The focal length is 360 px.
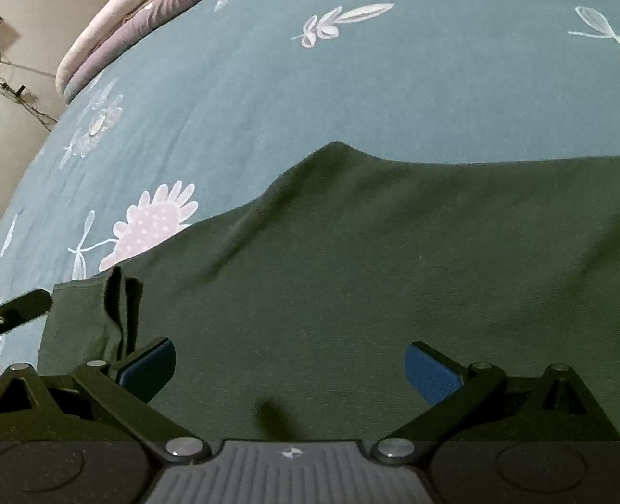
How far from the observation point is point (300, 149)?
0.265 meters

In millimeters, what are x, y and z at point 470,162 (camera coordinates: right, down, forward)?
(94, -53, 191)

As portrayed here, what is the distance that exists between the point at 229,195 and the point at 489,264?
0.673 ft

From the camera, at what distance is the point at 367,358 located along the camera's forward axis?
0.542 feet

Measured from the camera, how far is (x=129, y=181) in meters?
0.401

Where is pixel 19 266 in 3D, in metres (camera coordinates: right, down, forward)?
(-0.588, 0.025, 0.551)

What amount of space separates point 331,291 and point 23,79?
218.7 centimetres

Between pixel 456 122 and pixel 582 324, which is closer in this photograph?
pixel 582 324

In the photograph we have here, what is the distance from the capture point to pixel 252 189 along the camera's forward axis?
271 mm

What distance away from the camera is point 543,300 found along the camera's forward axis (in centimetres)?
13.2

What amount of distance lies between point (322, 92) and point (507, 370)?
0.255m

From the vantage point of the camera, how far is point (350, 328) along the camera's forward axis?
0.176 m

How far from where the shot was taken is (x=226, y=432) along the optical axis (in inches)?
7.11

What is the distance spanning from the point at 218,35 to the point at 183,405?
554mm

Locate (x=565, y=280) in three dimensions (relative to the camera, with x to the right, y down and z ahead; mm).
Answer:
(113, 12, 128)

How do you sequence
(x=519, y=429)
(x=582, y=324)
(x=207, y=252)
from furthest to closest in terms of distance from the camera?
(x=207, y=252) > (x=582, y=324) > (x=519, y=429)

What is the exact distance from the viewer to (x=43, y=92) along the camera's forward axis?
145.1 cm

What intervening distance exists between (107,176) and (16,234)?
0.503 m

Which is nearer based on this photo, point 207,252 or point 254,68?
point 207,252

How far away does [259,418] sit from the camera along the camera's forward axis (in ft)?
0.577

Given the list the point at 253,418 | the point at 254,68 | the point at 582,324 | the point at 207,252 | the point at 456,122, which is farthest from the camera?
the point at 254,68

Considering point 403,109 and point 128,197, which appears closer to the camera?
point 403,109

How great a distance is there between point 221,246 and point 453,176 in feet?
0.507
